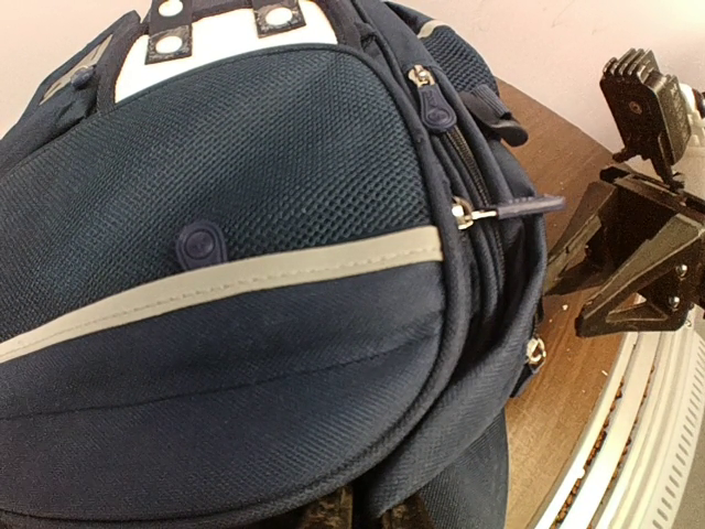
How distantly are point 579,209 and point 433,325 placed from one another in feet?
0.500

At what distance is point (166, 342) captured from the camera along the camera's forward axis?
84 mm

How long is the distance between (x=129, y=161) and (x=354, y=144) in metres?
0.072

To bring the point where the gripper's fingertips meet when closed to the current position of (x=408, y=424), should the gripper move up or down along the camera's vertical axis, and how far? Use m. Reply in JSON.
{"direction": "up", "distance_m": 0.019}

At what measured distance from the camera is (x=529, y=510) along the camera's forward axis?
19.3cm

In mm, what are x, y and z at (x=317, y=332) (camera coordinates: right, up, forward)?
(-10, -13, 87)

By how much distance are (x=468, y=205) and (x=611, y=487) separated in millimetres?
255

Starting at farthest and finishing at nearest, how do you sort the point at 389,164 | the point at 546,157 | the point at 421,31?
the point at 546,157, the point at 421,31, the point at 389,164

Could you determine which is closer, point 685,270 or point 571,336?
point 685,270

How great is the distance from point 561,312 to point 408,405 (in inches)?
10.40

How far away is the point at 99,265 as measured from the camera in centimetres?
8.7

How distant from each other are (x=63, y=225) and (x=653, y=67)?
9.62 inches

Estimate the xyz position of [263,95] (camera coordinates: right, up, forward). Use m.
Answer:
(-0.032, 0.060, 0.110)

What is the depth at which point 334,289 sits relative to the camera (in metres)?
0.088

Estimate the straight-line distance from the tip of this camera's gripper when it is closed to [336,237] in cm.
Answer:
6.3

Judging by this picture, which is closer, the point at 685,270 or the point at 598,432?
the point at 685,270

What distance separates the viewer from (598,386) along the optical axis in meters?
0.252

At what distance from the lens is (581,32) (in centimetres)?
46.4

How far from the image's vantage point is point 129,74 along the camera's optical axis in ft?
0.457

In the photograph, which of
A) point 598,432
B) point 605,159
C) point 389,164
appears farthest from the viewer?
point 605,159

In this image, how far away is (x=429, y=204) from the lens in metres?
0.098

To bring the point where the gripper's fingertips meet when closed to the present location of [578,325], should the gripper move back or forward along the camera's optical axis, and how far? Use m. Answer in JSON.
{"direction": "forward", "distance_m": 0.060}

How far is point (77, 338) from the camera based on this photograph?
0.081 m

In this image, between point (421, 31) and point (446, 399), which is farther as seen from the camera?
point (421, 31)

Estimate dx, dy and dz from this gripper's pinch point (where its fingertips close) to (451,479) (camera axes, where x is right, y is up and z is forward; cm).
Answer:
(2.8, -1.3, 1.2)

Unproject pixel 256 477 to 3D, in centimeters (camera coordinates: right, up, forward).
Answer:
(-2.3, -4.4, 7.0)

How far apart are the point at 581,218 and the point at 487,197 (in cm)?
9.7
